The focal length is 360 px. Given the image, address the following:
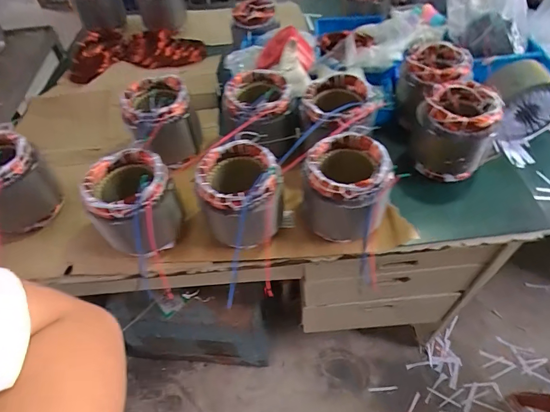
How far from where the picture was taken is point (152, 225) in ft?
2.124

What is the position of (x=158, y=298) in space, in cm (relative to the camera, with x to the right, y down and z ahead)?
(-33.8, 26.9, 105.0)

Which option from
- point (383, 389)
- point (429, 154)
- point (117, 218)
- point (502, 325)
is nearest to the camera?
point (117, 218)

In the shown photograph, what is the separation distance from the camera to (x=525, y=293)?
1.440 meters

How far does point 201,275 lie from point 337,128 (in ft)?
1.293

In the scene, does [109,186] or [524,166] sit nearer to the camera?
[109,186]

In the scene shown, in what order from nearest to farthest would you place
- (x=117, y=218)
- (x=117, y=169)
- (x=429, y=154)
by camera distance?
1. (x=117, y=218)
2. (x=117, y=169)
3. (x=429, y=154)

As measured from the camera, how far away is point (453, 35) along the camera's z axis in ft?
3.352

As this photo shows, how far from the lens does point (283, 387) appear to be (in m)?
1.276

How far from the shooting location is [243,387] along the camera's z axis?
4.241ft

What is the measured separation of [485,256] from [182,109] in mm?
733

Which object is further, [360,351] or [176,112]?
[360,351]

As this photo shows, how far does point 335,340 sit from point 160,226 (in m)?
0.940

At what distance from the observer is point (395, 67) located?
3.032ft

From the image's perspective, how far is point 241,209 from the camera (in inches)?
23.66

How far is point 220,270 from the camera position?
2.363 feet

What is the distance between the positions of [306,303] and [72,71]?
1.029 meters

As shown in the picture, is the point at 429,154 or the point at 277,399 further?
the point at 277,399

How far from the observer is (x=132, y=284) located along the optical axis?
0.747 meters

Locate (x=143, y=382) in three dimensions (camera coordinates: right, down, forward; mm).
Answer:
(-476, 639, 1306)

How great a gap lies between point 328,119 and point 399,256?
0.322 metres

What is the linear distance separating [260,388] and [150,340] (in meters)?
0.424

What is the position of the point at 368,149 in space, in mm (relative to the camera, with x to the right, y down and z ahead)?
(164, -98, 631)
